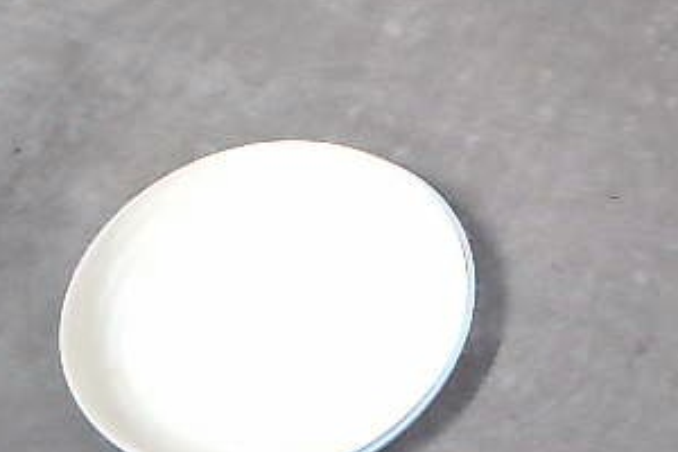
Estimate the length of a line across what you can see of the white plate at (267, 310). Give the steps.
Actual span ≈ 20.3 cm
Edges: (82, 408), (456, 221)
Span in pixels = √((456 − 82)² + (408 − 221)²) = 418 px
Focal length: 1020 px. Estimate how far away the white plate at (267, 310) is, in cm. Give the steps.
Distance from the camera = focal length × actual span ÷ span in pixels = 1020 × 20.3 ÷ 418 = 49.5 cm
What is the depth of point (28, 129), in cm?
64.2
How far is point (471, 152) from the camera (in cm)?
56.8
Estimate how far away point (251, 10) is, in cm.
67.0
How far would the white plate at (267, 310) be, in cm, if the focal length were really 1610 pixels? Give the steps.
Distance from the camera = focal length × actual span ÷ span in pixels = 1610 × 20.3 ÷ 418 = 78.2 cm
